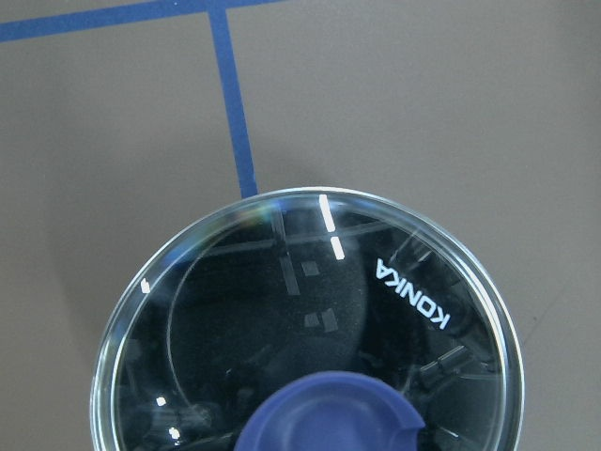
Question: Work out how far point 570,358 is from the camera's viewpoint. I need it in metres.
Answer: Approx. 0.281 m

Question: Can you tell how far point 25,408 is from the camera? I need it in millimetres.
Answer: Approx. 252 mm

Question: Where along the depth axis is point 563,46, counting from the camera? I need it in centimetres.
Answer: Approx. 26.8 cm

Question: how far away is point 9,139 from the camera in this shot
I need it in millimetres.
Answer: Approx. 243 mm

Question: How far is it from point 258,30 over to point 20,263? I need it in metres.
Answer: Approx. 0.190 m

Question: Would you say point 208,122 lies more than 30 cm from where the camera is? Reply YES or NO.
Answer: NO

